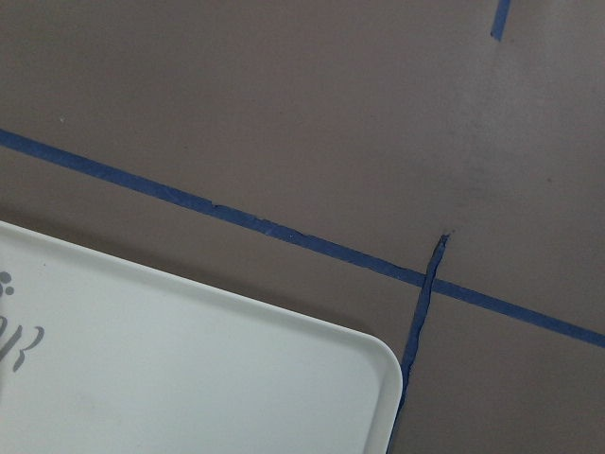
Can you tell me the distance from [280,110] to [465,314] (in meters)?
0.203

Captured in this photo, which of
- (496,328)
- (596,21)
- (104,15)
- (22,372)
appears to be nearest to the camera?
(22,372)

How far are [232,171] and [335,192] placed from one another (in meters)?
0.074

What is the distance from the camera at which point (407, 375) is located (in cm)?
31.6

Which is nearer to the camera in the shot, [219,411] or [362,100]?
[219,411]

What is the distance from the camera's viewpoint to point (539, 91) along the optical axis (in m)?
0.358

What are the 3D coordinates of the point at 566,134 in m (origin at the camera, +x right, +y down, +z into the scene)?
(0.217, -0.078, 0.360)

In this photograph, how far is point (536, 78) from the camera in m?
0.359

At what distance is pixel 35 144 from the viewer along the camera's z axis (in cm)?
27.9

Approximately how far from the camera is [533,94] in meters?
0.357

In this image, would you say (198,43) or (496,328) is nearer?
(198,43)

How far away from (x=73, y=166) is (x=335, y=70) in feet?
0.631

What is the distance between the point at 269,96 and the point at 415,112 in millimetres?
111

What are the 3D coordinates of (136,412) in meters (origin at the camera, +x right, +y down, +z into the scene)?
(-0.105, 0.115, 0.276)

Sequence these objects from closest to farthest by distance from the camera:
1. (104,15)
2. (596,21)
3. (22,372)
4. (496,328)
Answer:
(22,372), (104,15), (496,328), (596,21)

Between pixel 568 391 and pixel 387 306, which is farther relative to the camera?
pixel 568 391

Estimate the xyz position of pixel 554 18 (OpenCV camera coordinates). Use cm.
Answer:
(21.2, -17.8, 36.8)

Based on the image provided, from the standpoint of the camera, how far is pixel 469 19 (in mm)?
350

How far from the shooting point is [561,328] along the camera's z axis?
345mm

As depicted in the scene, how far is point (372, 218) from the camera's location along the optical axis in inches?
12.63

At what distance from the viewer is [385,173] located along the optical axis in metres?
0.325

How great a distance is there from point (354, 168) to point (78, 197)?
0.612 feet

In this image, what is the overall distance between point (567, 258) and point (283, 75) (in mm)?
265
